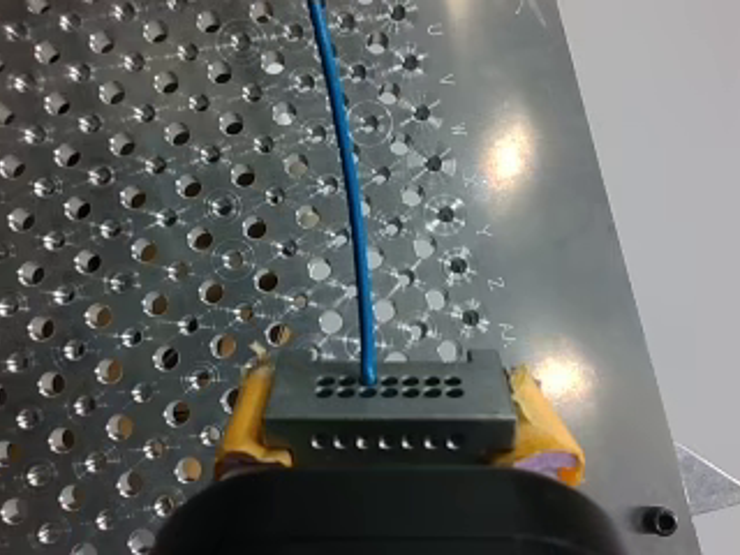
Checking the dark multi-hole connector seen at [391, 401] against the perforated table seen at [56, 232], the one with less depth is the dark multi-hole connector.
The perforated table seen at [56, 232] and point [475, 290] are 6 inches apart.
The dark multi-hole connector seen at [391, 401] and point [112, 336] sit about 7 inches from each other.
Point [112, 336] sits 10 inches from the camera.
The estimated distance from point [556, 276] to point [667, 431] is 3 inches.
